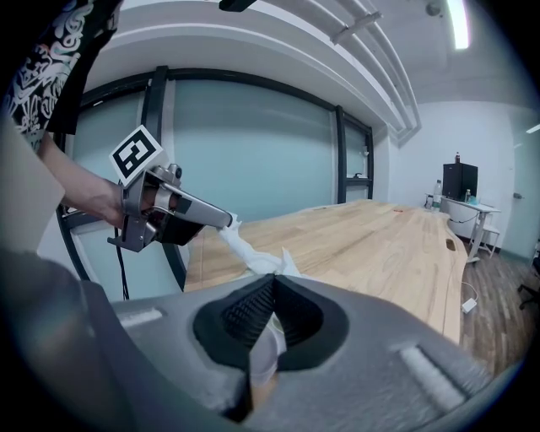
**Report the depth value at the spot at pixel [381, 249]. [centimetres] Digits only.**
28.5

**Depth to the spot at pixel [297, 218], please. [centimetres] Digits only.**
61.8

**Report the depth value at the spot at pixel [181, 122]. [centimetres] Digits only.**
64.5

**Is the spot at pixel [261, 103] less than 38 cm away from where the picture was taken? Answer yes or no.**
No.

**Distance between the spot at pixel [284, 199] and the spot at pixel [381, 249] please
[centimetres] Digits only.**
89.4

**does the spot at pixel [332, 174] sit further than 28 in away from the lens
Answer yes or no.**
Yes.

